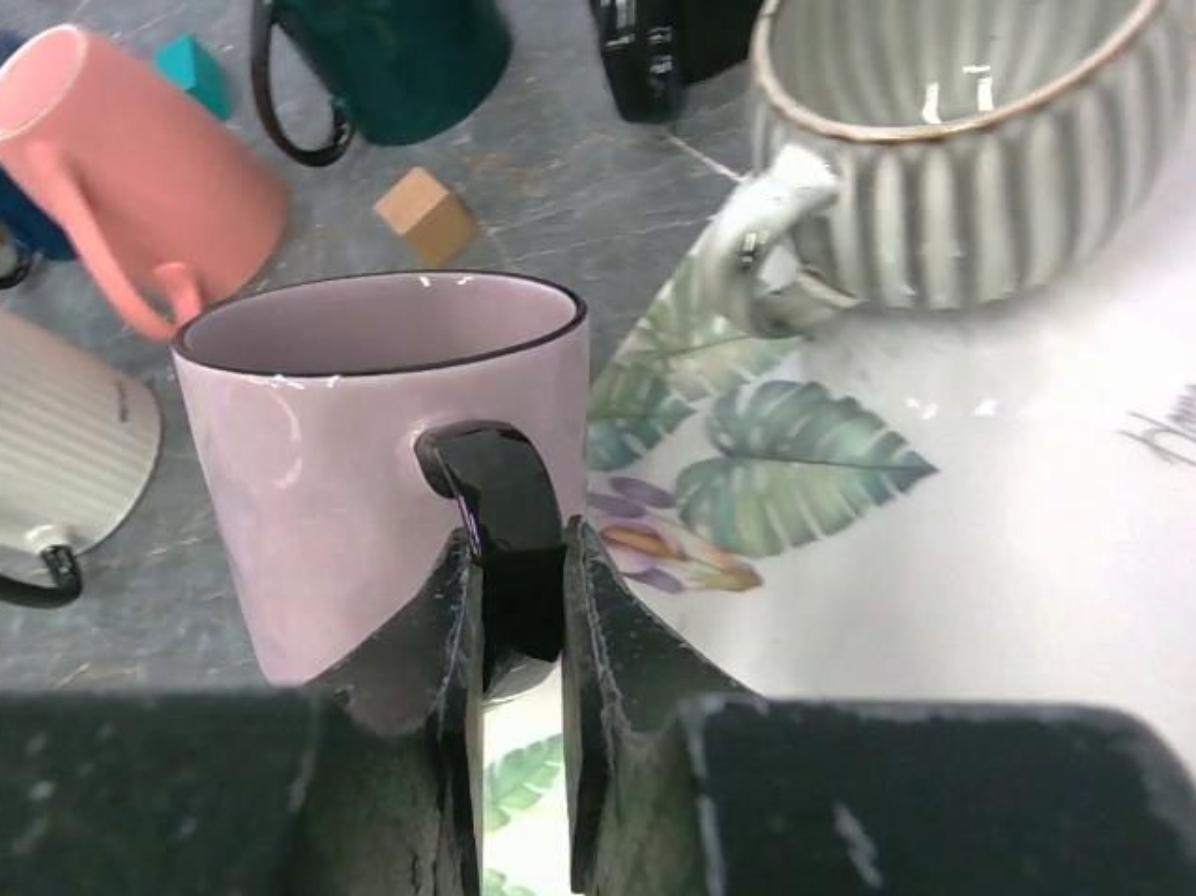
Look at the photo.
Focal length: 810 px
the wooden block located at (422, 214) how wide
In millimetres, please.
roughly 34 millimetres
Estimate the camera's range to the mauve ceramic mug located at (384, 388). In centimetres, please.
roughly 13.8 centimetres
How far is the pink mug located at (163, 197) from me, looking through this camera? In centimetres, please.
roughly 33.1 centimetres
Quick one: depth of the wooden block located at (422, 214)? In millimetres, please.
roughly 309 millimetres
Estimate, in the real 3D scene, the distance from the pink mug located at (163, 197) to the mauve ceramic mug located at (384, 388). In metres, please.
roughly 0.249 metres
